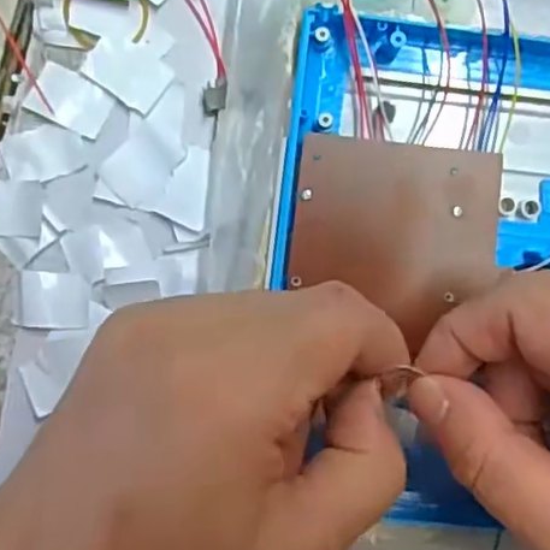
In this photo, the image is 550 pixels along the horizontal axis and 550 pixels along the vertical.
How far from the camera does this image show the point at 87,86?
27.6 centimetres

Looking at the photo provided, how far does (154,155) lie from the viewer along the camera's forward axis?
0.910 feet

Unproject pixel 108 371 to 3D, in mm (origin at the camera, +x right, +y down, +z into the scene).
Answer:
(-38, 22, 178)

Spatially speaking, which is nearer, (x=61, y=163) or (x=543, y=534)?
(x=543, y=534)

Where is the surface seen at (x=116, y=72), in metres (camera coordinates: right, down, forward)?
(-0.059, -0.076, 0.275)

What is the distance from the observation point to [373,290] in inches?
9.57

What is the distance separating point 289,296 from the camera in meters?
0.177

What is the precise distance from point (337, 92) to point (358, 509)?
13.5 centimetres

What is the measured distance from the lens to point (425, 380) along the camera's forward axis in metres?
0.198

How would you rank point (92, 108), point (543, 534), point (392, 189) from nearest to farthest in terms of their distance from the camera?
point (543, 534)
point (392, 189)
point (92, 108)

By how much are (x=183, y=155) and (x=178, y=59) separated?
0.123ft

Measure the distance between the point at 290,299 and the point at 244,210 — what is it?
0.078 meters

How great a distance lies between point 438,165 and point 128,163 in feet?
0.383

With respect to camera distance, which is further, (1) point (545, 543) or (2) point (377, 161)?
(2) point (377, 161)

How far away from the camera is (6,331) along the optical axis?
283 millimetres

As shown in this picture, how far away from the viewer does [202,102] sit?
0.279 metres

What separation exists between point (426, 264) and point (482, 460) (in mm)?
76

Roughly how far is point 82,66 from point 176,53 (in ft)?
0.114

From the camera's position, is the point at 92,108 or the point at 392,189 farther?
the point at 92,108

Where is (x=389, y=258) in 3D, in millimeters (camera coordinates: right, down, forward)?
(38, -6, 242)

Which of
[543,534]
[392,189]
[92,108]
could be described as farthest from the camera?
[92,108]

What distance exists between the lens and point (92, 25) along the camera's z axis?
273mm

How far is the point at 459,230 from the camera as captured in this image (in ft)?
0.790
